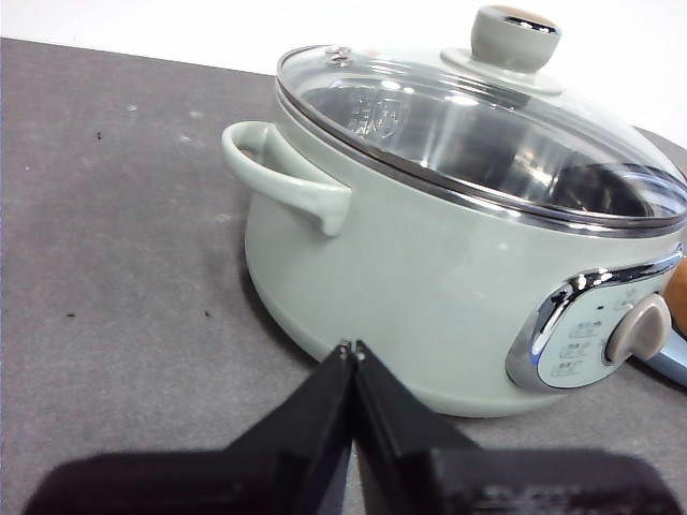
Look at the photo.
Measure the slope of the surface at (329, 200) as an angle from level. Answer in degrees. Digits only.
78
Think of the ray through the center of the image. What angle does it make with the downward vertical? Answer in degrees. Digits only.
56
